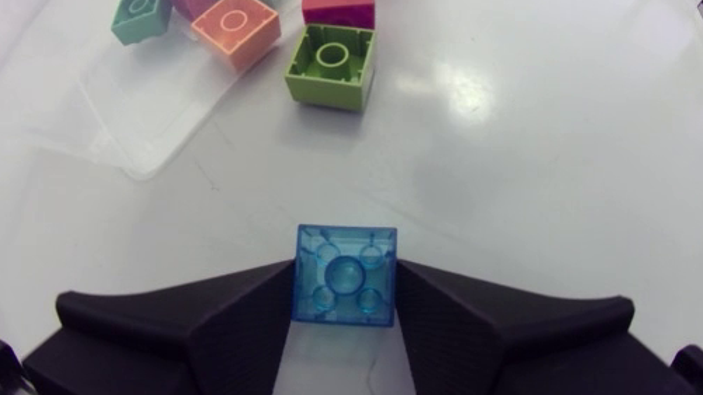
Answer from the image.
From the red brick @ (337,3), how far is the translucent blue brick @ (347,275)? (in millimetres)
109 millimetres.
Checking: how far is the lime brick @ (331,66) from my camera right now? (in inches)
4.7 inches.
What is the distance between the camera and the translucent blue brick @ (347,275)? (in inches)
4.2 inches.
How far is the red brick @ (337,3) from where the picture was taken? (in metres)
0.117 metres.
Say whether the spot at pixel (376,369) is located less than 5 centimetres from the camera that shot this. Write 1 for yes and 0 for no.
0
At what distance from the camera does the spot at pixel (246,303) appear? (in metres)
0.059 metres.
